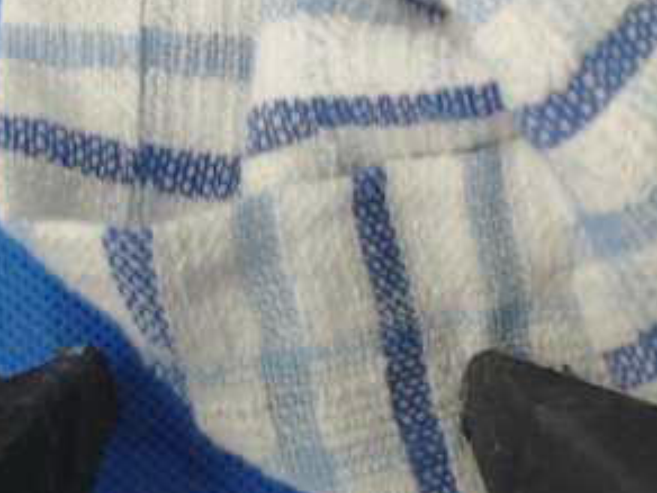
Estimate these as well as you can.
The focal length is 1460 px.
<question>More than 300 mm between the camera and point <106, 374>? Return a boolean.</question>
<answer>False</answer>
<question>Let me check the distance from point <61, 194> to point <415, 100>. (Unit: millimeters)</question>
<answer>40 mm</answer>
<question>From the camera's point of view, how much farther is point <133, 397> than point <500, 419>? (Unit: millimeters)</question>
<answer>32 mm</answer>
<question>What's the camera depth reading for point <455, 221>? (Unit: millimeters)</question>
<answer>153 mm</answer>
<question>How much distance separates the camera from point <394, 178>? (Unit: millimeters)</question>
<answer>153 mm</answer>
<question>Tell me the distance from the camera to point <415, 100>. (Unit: millimeters)</question>
<answer>154 mm</answer>
<question>distance from camera to point <61, 194>? (Unit: millimeters)</question>
<answer>160 mm</answer>
<question>I'm wondering how far point <500, 419> is from point <133, 397>. (Unit: millimeters)</question>
<answer>51 mm</answer>
